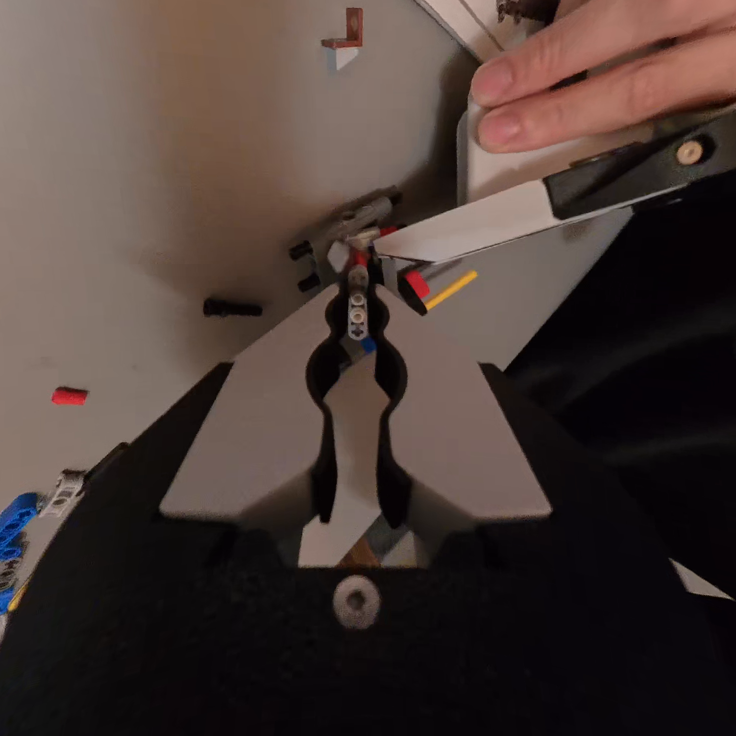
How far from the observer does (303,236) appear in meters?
0.16

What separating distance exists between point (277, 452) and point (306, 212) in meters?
0.11

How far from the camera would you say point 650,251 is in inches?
11.62

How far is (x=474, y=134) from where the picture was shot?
0.434 feet

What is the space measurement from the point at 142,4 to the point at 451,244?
0.371 ft

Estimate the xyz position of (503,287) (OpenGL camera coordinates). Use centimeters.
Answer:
(9.2, 5.6, -26.8)

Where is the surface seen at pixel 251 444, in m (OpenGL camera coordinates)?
(-0.023, -0.014, -0.077)

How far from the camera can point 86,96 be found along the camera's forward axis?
0.324 ft

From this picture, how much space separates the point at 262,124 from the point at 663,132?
12.7cm

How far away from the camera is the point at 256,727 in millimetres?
44

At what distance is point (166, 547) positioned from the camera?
0.06 meters

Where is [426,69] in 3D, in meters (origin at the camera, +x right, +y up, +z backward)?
(0.022, 0.116, -0.143)

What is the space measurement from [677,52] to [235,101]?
0.13 meters

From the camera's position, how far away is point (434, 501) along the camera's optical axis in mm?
70

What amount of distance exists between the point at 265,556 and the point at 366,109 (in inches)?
5.88

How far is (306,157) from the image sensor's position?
0.14 m

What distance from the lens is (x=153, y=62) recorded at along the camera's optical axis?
0.332 ft

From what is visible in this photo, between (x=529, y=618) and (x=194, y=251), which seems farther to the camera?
(x=194, y=251)

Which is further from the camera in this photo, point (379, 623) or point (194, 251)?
point (194, 251)

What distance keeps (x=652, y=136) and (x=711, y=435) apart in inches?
9.27
